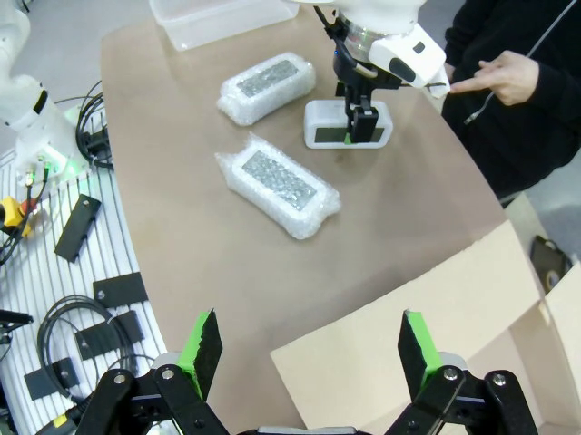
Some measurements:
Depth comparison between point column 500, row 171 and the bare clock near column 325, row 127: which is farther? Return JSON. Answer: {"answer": "point column 500, row 171"}
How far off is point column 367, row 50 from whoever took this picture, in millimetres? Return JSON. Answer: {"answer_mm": 314}
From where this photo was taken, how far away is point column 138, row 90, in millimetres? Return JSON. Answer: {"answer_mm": 577}
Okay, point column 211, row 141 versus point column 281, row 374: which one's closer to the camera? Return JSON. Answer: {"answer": "point column 281, row 374"}
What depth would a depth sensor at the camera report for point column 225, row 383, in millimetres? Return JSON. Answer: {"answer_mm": 407}
